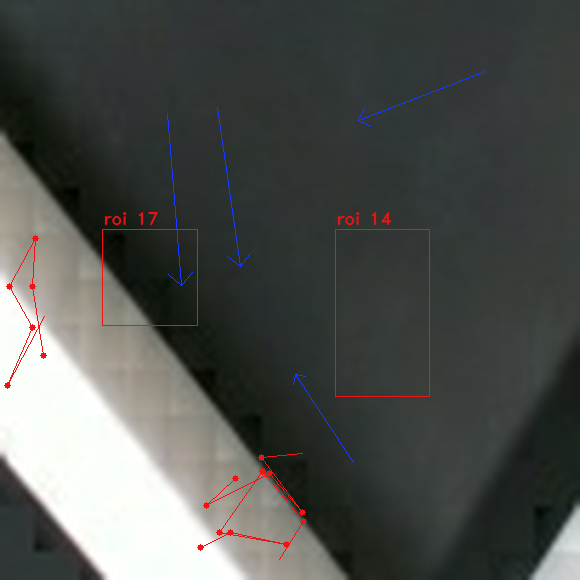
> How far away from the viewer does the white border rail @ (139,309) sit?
211 mm
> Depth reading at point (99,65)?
199 mm
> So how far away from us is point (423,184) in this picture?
205 mm
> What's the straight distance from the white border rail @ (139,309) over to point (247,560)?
42 mm
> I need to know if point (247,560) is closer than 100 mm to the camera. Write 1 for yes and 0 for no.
0
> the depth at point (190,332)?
214 mm
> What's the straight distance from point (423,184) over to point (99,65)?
75 mm
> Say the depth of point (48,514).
226 mm
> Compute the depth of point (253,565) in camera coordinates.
200 mm
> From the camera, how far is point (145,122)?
202 mm
